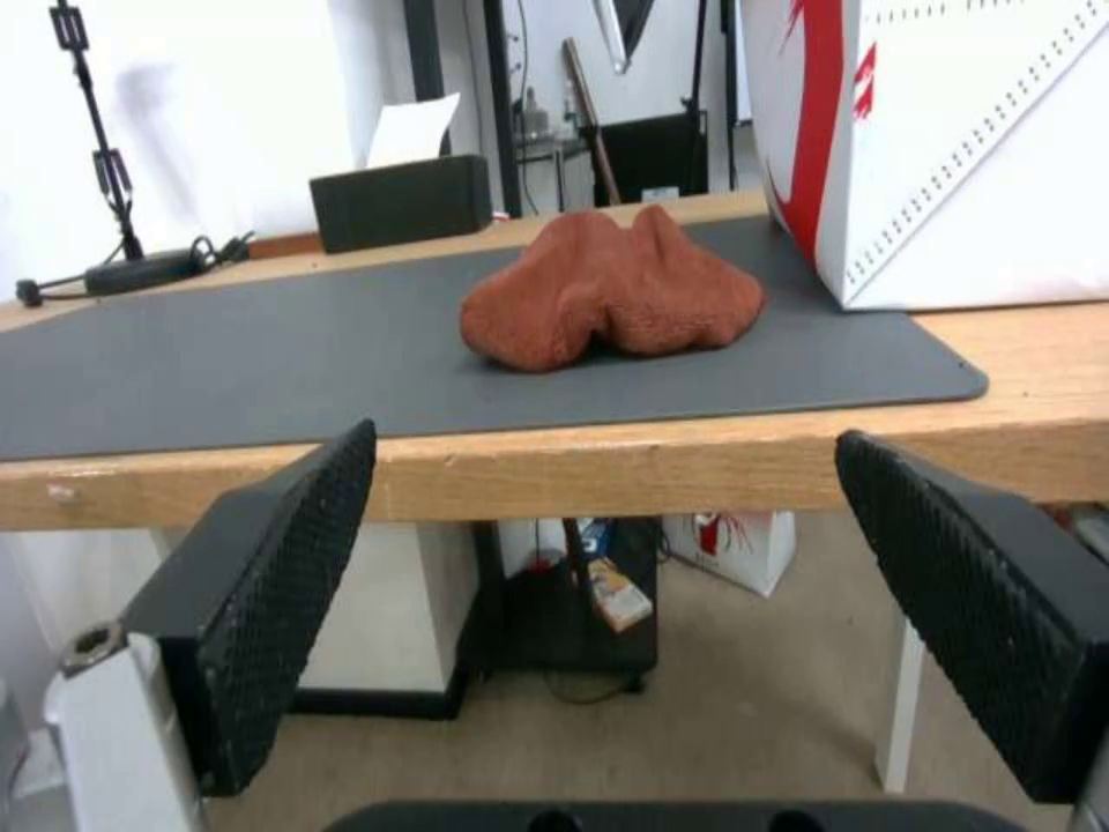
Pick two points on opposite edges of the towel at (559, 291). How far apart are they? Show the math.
Real size ≈ 13.3 cm
Opposite edges: (462, 305), (738, 267)
Size in pixels = √((738 − 462)² + (305 − 267)²) = 279 px
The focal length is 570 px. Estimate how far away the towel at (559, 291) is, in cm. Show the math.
Distance from the camera = focal length × real size ÷ size in pixels = 570 × 13.3 ÷ 279 = 27.2 cm
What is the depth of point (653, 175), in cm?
261.2
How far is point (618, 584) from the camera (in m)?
1.27
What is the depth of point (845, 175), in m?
0.26
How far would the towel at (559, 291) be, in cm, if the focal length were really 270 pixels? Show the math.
Distance from the camera = focal length × real size ÷ size in pixels = 270 × 13.3 ÷ 279 = 12.9 cm
